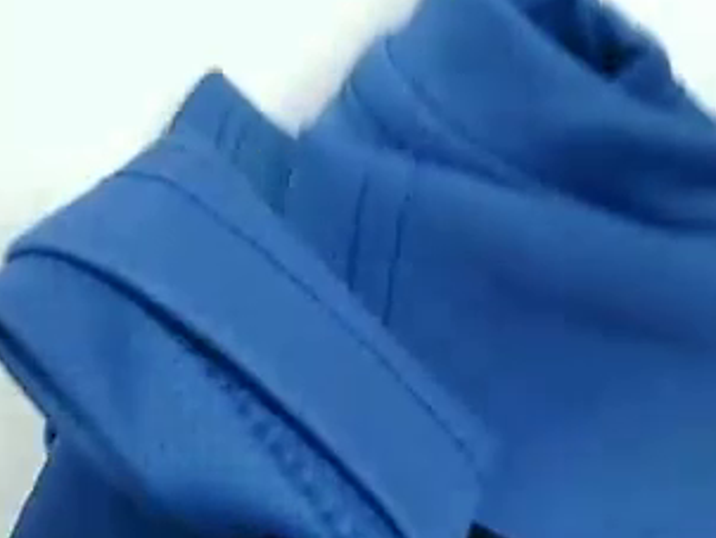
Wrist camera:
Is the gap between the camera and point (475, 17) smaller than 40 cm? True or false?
true
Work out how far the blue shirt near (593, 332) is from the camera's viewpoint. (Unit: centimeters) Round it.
18 cm
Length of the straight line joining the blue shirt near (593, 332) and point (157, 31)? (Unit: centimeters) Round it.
10 cm
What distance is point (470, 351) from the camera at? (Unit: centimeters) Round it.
18 cm
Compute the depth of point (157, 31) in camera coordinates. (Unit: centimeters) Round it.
21 cm
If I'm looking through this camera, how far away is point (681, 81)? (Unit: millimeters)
193 mm
